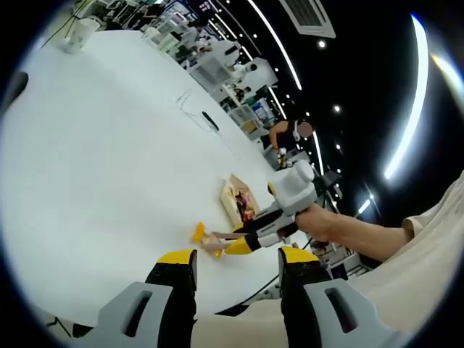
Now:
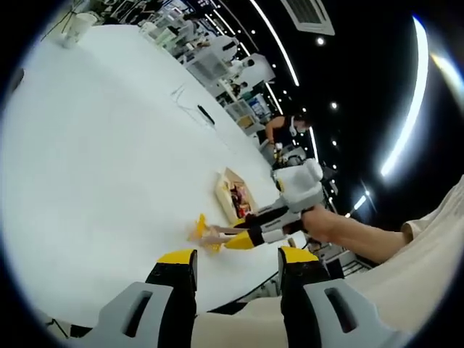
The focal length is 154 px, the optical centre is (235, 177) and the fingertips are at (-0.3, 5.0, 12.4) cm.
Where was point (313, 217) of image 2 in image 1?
[308, 219]
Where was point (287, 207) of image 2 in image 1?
[281, 210]
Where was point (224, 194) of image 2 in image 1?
[229, 200]
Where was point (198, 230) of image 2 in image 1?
[198, 236]
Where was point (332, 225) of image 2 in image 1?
[329, 224]
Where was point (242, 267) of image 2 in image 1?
[243, 272]
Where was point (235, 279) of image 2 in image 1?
[237, 282]
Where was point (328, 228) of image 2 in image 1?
[324, 227]
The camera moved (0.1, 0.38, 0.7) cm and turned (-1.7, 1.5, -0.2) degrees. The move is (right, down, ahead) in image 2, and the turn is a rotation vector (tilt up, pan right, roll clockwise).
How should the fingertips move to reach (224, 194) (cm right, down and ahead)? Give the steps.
Match in image 1: (229, 200)
Lens distortion: small
With the camera's turn undone = (229, 200) rotated by (1.7, -1.5, 0.2) degrees = (225, 195)
Parallax in x = 225 − 224 = 1 px, too small to triangulate
Depth ≈ 38.3 cm
Right of the camera = (x − centre x) × depth ÷ focal length = (224 − 235) × 38.3 ÷ 154 = -2.7 cm
Down from the camera = (y − centre y) × depth ÷ focal length = (194 − 177) × 38.3 ÷ 154 = 4.2 cm
From the fingertips = (right, down, depth) − fingertips = (-2.7, 4.2, 38.3) − (-0.3, 5.0, 12.4) = (-2.4, -0.8, 25.9) cm
Between the fingers? no
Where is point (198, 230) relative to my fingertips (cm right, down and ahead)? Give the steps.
Match in image 1: (198, 236)
Lens distortion: small
With the camera's turn undone = (198, 236) rotated by (1.7, -1.5, 0.2) degrees = (194, 231)
Parallax in x = 194 − 198 = -4 px, too small to triangulate
Depth ≈ 24.8 cm
Right of the camera ≈ -6.3 cm
Down from the camera ≈ 8.9 cm
From the fingertips = (right, down, depth) − fingertips = (-6.3, 8.9, 24.8) − (-0.3, 5.0, 12.4) = (-6.0, 3.9, 12.4) cm
Between the fingers? no
